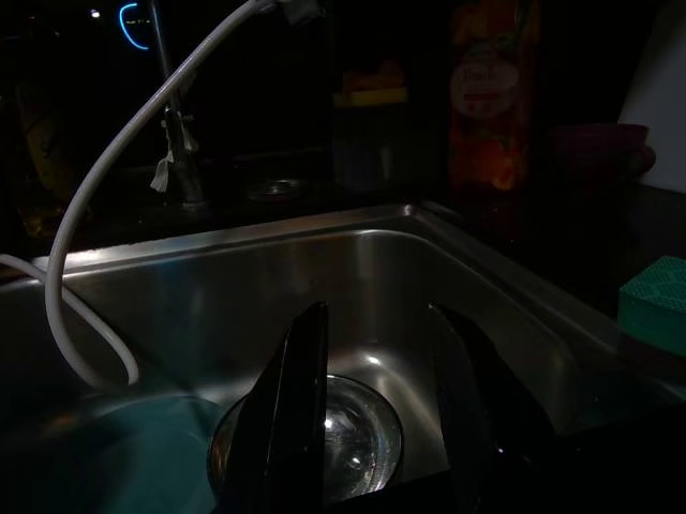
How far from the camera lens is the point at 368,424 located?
41.7cm

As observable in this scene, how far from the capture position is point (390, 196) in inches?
21.90

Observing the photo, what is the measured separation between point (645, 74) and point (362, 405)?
0.48m

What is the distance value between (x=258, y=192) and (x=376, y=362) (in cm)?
25.9

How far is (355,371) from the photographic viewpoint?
0.53 m

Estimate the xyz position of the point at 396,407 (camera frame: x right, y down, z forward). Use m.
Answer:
(0.059, 0.178, 0.487)

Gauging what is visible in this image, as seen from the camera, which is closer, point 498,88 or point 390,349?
point 498,88

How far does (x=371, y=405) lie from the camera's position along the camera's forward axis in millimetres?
430

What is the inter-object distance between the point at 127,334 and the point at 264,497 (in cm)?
49.6

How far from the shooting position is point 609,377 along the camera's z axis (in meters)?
0.26

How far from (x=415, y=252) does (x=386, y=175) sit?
0.397 ft

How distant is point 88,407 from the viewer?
50.3 cm

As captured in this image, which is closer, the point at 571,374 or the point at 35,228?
the point at 571,374

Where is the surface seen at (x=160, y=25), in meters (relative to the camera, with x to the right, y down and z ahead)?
(-0.192, -0.235, 0.456)

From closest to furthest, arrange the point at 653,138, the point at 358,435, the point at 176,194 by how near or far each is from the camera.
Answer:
the point at 358,435
the point at 653,138
the point at 176,194

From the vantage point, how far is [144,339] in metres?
0.50

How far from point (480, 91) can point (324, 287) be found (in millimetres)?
284

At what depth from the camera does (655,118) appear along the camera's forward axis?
1.585 feet

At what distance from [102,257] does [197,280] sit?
104mm

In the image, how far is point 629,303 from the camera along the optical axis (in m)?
0.24

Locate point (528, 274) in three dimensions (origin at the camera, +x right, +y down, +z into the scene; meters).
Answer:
(0.146, 0.020, 0.343)

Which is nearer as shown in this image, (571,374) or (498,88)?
(571,374)

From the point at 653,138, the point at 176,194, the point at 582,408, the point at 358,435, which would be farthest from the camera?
the point at 176,194
